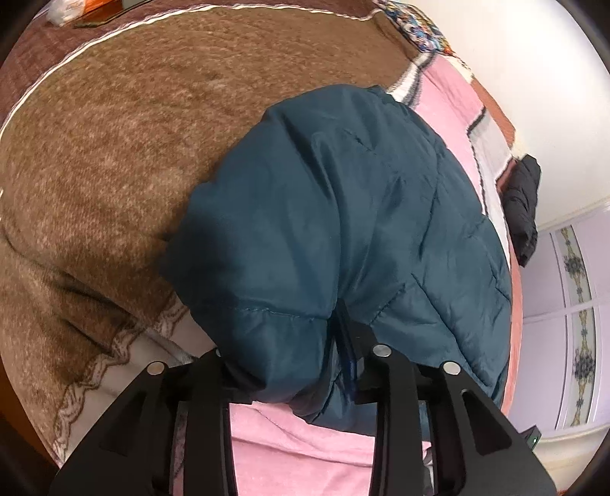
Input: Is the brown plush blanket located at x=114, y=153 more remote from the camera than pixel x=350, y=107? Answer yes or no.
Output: no
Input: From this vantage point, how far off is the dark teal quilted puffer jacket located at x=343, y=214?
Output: 12.4 cm
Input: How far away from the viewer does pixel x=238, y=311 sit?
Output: 8.0 cm
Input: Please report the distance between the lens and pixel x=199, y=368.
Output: 6.9 cm
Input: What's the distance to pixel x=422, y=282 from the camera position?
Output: 16.8 cm
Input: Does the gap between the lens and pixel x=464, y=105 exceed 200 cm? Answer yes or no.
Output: no
